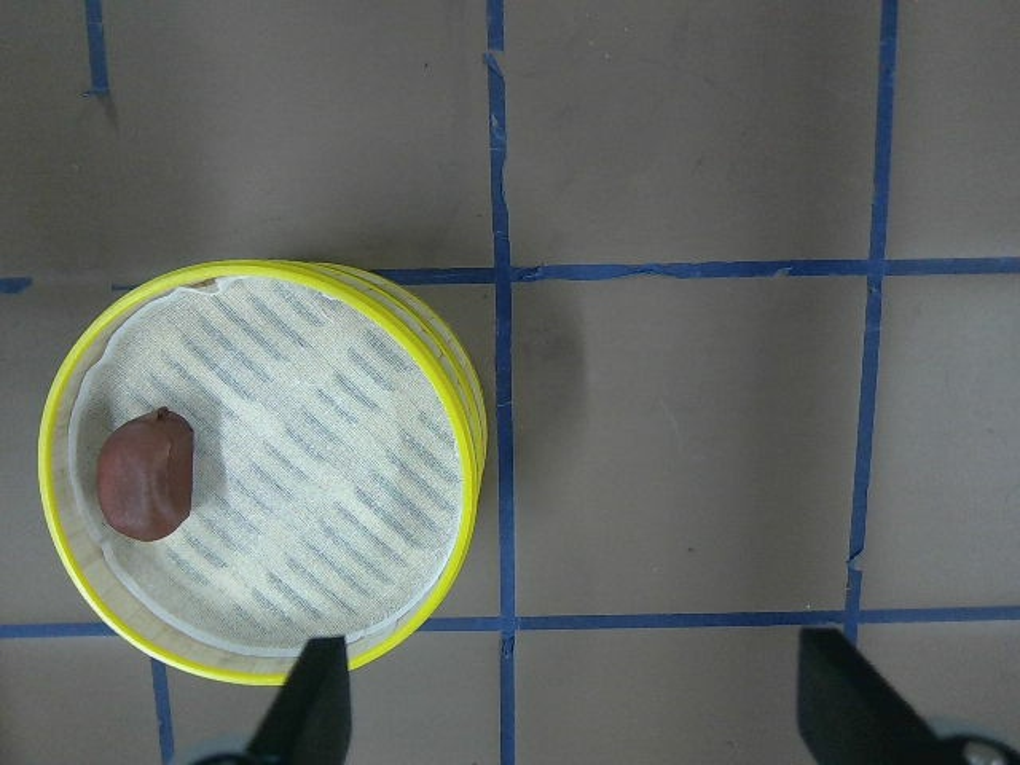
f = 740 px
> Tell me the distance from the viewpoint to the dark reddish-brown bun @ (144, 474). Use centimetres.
37.2 centimetres
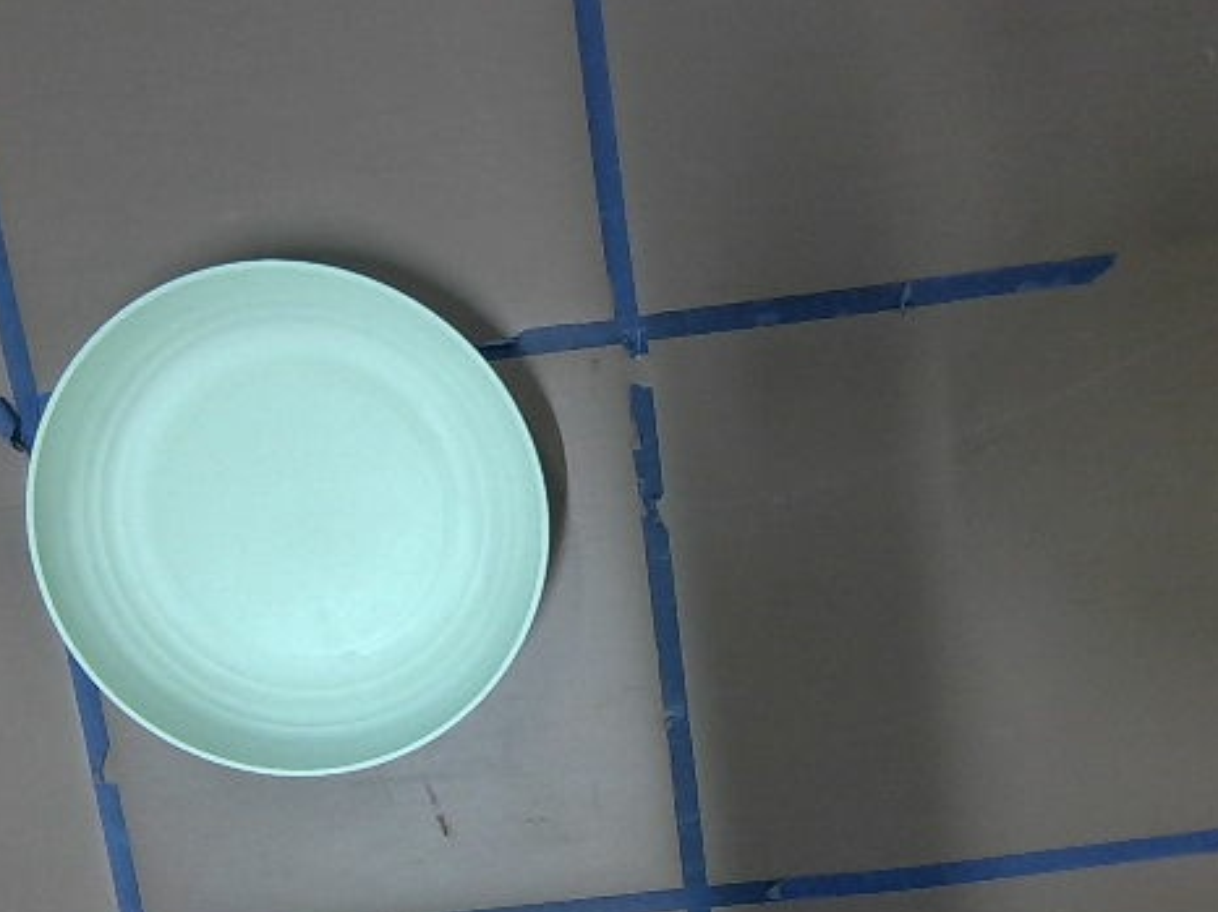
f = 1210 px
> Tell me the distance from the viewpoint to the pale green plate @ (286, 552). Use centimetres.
48.5 centimetres
